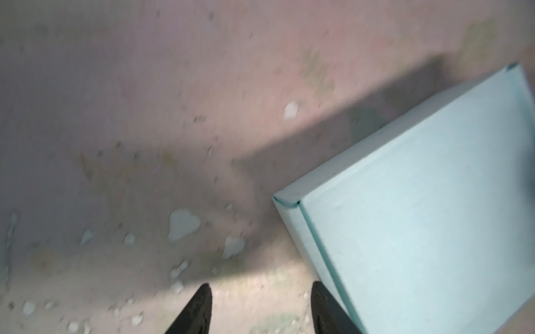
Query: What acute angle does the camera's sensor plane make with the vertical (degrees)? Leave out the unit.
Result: 78
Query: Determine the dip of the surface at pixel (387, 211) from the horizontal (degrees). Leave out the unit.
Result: 2
